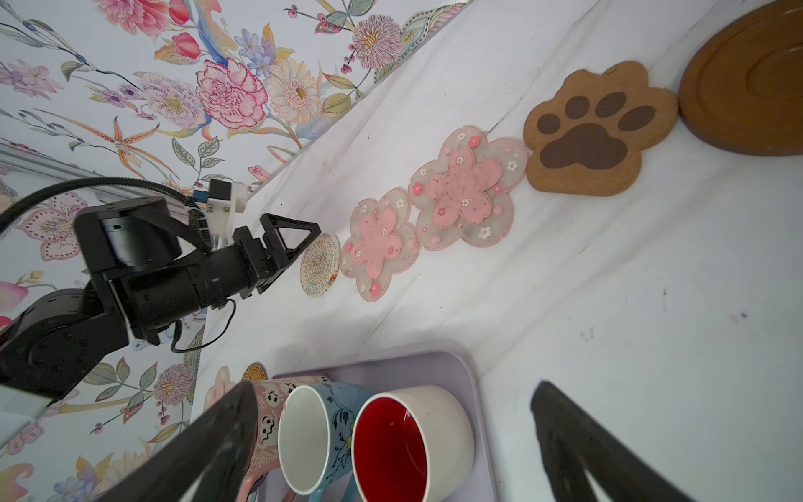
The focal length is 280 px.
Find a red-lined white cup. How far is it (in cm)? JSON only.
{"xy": [433, 459], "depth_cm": 20.6}
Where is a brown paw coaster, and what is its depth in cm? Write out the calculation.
Location: (606, 117)
Edges: (555, 95), (639, 172)
Span in the image = √((639 - 555)² + (172 - 95)²) = 114 px
Real span ≈ 11.0 cm
Distance from the camera = focal length · real span / span in the image = 280 · 11.0 / 114 = 27.0 cm
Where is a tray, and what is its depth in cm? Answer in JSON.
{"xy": [433, 367], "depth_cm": 30.1}
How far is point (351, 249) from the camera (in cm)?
44.6
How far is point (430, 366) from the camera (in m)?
0.303
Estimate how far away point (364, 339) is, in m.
0.384
